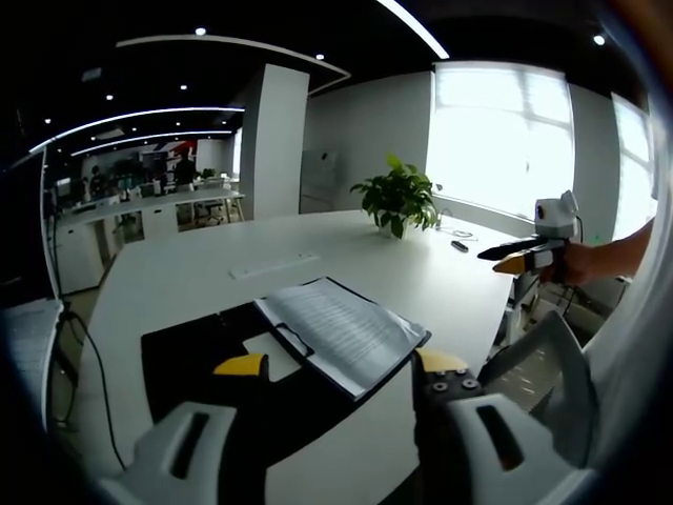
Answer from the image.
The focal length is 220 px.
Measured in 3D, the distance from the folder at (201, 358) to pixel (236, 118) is 22.8 feet.
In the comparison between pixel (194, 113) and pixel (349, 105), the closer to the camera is pixel (349, 105).
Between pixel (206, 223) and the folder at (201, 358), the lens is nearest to the folder at (201, 358).
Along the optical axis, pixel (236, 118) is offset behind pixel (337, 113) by 6.3 feet.
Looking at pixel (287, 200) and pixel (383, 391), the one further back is pixel (287, 200).
